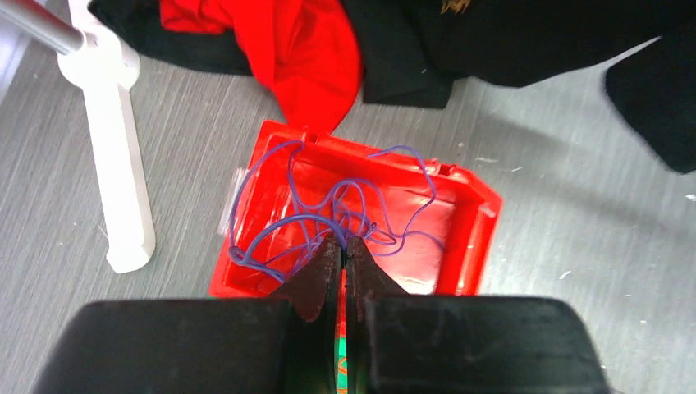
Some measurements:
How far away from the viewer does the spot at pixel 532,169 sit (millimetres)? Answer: 300
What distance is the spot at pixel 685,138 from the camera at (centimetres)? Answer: 13.4
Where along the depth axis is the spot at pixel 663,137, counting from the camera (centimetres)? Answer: 13.9
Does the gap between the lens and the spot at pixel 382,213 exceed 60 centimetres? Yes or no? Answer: No.
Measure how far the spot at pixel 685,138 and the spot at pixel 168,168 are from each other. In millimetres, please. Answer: 340
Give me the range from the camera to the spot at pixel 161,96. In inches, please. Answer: 12.6
